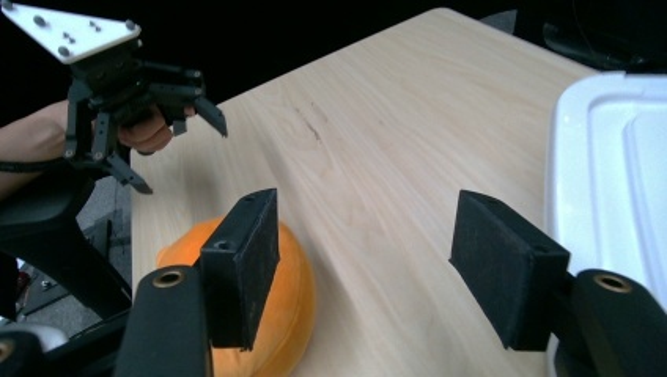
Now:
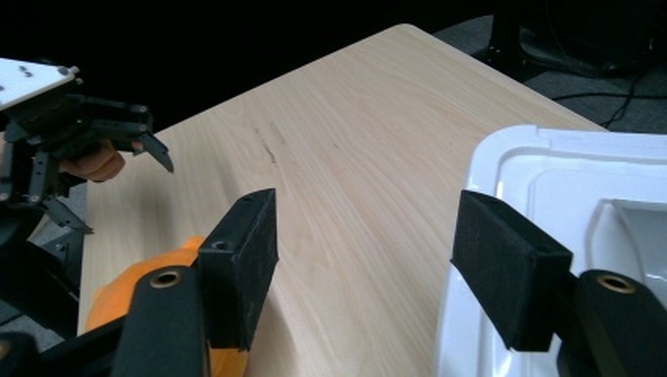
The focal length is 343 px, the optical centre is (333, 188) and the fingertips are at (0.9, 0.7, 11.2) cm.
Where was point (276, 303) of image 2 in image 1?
[332, 270]
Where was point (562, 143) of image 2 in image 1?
[656, 89]
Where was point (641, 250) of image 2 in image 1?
out of view
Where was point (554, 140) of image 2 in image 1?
[646, 86]
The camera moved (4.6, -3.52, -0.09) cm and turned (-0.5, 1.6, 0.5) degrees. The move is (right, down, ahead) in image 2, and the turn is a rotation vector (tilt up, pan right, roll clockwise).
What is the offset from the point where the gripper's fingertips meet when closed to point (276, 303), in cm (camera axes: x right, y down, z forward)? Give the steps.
Match in image 1: (332, 270)
Lens distortion: small
Corrected for the turn = (332, 270) rotated by (0.5, -1.6, -0.5) degrees = (323, 267)
Parallax in x = 323 − 276 = 47 px
Pixels from centre = 323 − 333 = -10 px
Depth = (focal length × move right − pixels from centre × move ahead) ÷ parallax = (343 × 4.6 − (-10) × (-0.09)) ÷ 47 = (1577.8 − 0.9) ÷ 47 = 1576.9 ÷ 47 = 33.6 cm
Right of the camera = (x − centre x) × depth ÷ focal length = (276 − 333) × 33.6 ÷ 343 = -5.6 cm
Down from the camera = (y − centre y) × depth ÷ focal length = (303 − 188) × 33.6 ÷ 343 = 11.3 cm
From the fingertips = (right, down, depth) − fingertips = (-5.6, 11.3, 33.6) − (0.9, 0.7, 11.2) = (-6.5, 10.6, 22.4) cm
Between the fingers? no
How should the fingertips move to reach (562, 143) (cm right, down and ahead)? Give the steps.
Match in image 1: (656, 89)
Lens distortion: small
Corrected for the turn = (656, 89) rotated by (0.5, -1.6, -0.5) degrees = (638, 86)
Parallax in x = 638 − 562 = 76 px
Pixels from centre = 638 − 333 = 305 px
Depth = (focal length × move right − pixels from centre × move ahead) ÷ parallax = (343 × 4.6 − 305 × (-0.09)) ÷ 76 = (1577.8 − (-27.45)) ÷ 76 = 1605.25 ÷ 76 = 21.1 cm
Right of the camera = (x − centre x) × depth ÷ focal length = (562 − 333) × 21.1 ÷ 343 = 14.1 cm
Down from the camera = (y − centre y) × depth ÷ focal length = (143 − 188) × 21.1 ÷ 343 = -2.8 cm
From the fingertips = (right, down, depth) − fingertips = (14.1, -2.8, 21.1) − (0.9, 0.7, 11.2) = (13.2, -3.5, 9.9) cm
Between the fingers? no
